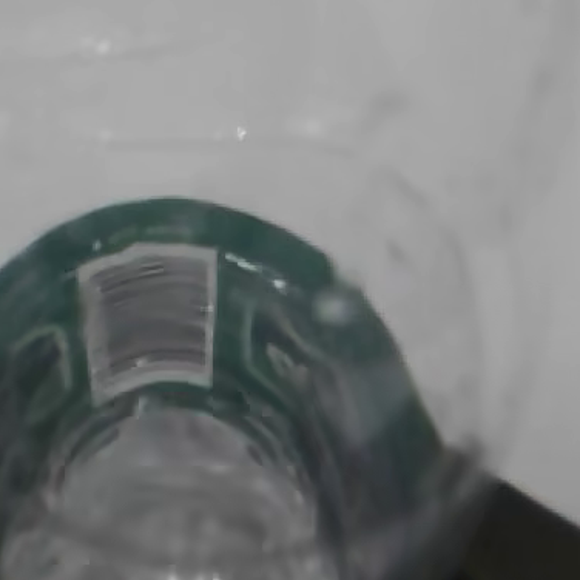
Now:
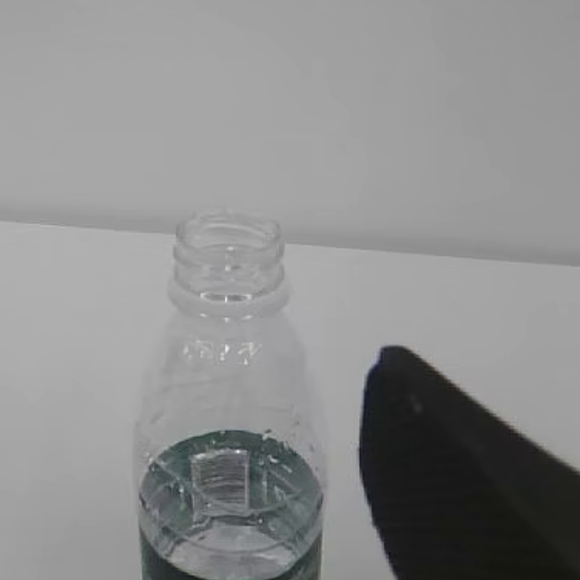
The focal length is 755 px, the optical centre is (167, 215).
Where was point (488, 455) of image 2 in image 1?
on the gripper
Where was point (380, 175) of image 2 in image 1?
out of view
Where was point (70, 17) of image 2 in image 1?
out of view
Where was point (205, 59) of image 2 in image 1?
out of view
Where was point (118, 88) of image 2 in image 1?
out of view
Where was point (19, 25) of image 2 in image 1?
out of view
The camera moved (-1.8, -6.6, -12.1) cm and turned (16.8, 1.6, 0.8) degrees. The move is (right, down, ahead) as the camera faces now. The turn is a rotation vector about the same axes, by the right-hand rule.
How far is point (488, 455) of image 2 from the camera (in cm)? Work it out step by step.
In image 1: it moves with the camera, so can't triangulate
Depth by eye ≈ 8.9 cm
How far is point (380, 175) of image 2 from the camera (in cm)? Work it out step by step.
In image 1: out of view, so can't triangulate
Depth by eye ≈ 52.0 cm
